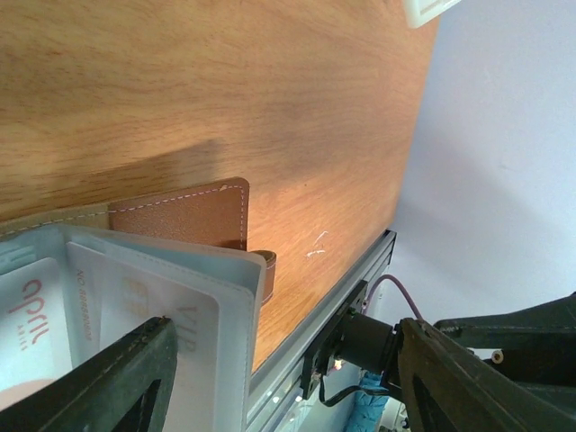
Operator: Guess how far the spot at pixel (397, 223) is from the lens. [mm]
Robot: 691
Operator: Which is closer to the camera if you compare the spot at pixel (554, 320) and the spot at pixel (301, 49)?
Robot: spot at pixel (554, 320)
Operator: Compute the depth of the spot at pixel (238, 365) in camera coordinates. [mm]
Robot: 93
Operator: Straight-line distance, the spot at pixel (238, 365) to the spot at pixel (310, 403)? [mm]
Robot: 392
